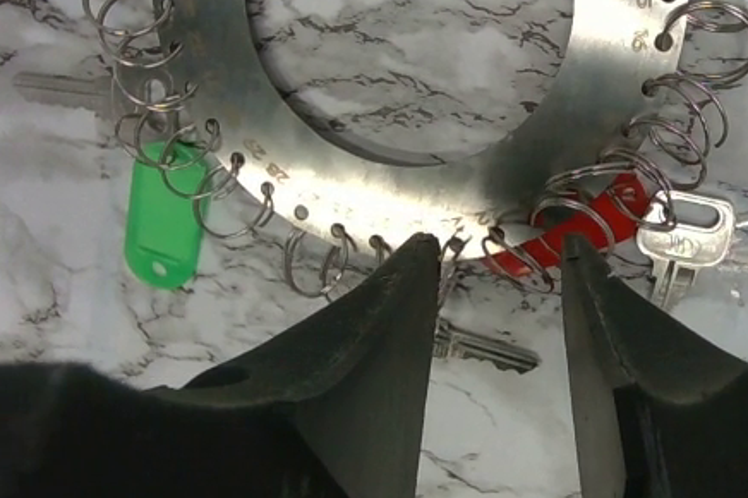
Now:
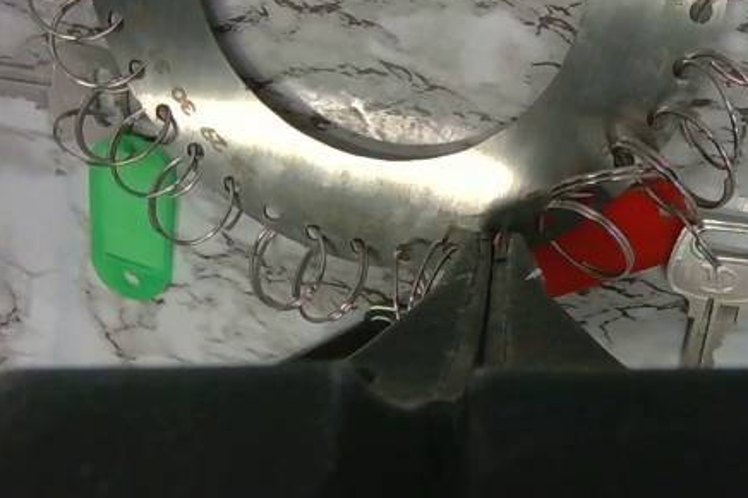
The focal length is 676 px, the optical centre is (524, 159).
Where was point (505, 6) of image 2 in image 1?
[493, 23]
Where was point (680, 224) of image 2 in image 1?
[648, 206]
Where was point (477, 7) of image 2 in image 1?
[471, 25]
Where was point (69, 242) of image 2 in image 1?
[109, 240]
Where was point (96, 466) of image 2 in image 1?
on the gripper
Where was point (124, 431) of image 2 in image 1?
on the gripper
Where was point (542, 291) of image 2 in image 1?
on the gripper
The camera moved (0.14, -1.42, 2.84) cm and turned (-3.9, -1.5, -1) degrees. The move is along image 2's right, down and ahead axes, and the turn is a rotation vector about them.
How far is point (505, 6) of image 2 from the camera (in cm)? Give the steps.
Same point in image 1: (493, 23)
Lens distortion: small
Corrected for the turn = (493, 23) rotated by (3.9, 1.5, 1) degrees = (513, -26)
Disparity in y = -26 − 6 = -32 px
Pixels from centre = -26 − 159 = -185 px
Depth = (focal length × move down − pixels from centre × move ahead) / disparity = (676 × (-1.42) − (-185) × 2.84) / (-32) = (-959.92 − (-525.4)) / (-32) = -434.52 / (-32) = 13.6 cm
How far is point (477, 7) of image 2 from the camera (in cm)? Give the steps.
Same point in image 1: (471, 25)
Lens distortion: small
Corrected for the turn = (471, 25) rotated by (3.9, 1.5, 1) degrees = (491, -24)
Disparity in y = -24 − 7 = -31 px
Pixels from centre = -24 − 159 = -183 px
Depth = (focal length × move down − pixels from centre × move ahead) / disparity = (676 × (-1.42) − (-183) × 2.84) / (-31) = (-959.92 − (-519.72)) / (-31) = -440.2 / (-31) = 14.2 cm
